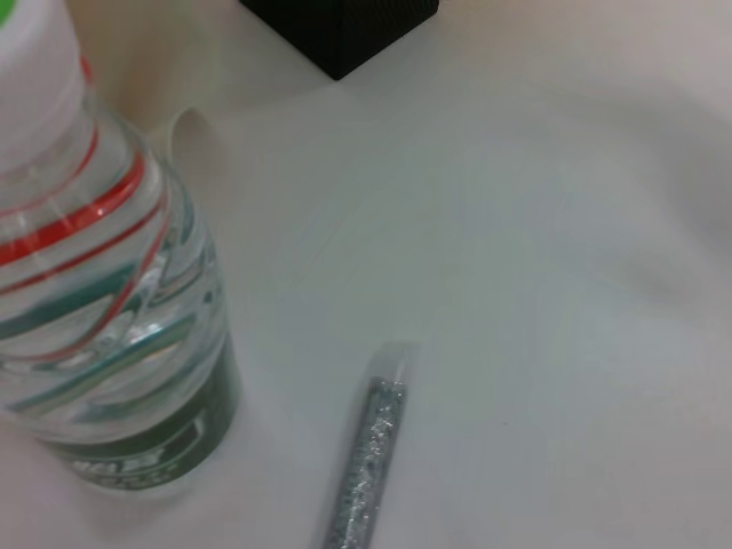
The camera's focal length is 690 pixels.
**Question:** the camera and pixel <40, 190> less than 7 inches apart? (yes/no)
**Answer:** yes

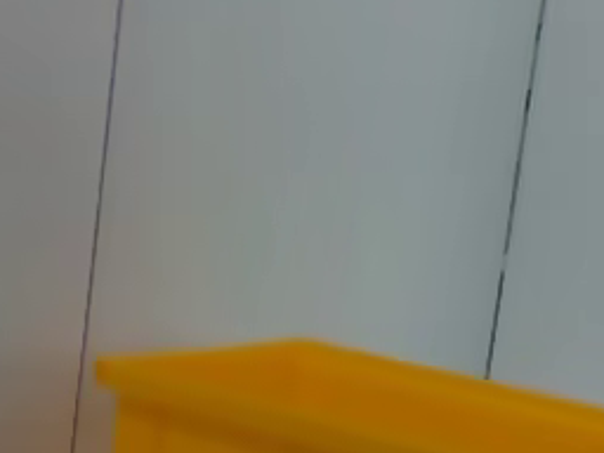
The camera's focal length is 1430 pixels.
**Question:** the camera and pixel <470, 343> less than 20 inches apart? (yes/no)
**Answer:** no

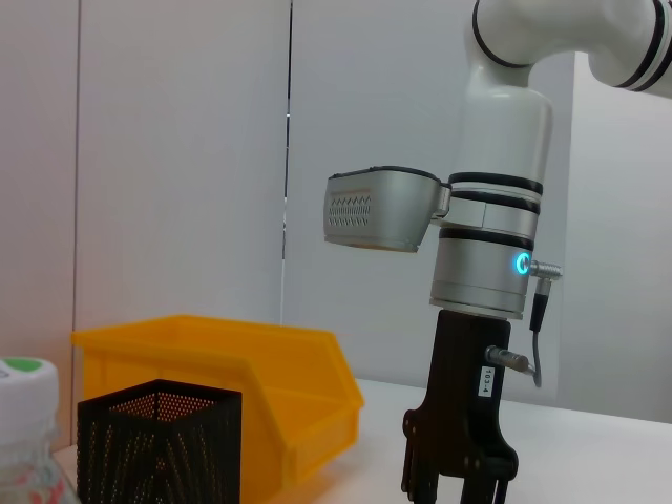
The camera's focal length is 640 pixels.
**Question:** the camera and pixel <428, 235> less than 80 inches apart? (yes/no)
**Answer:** yes

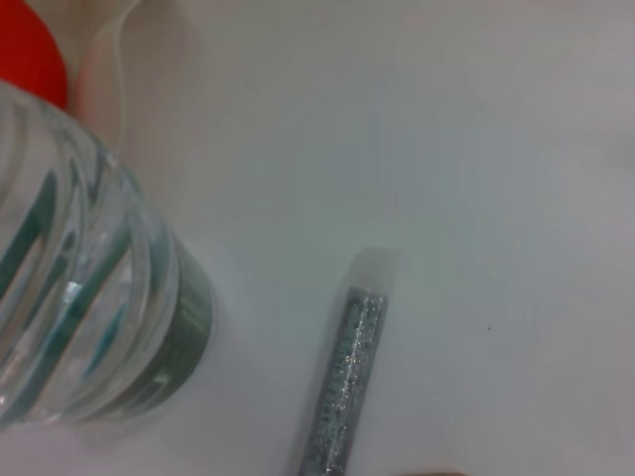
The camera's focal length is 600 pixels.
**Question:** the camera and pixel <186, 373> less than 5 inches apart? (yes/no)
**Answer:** no

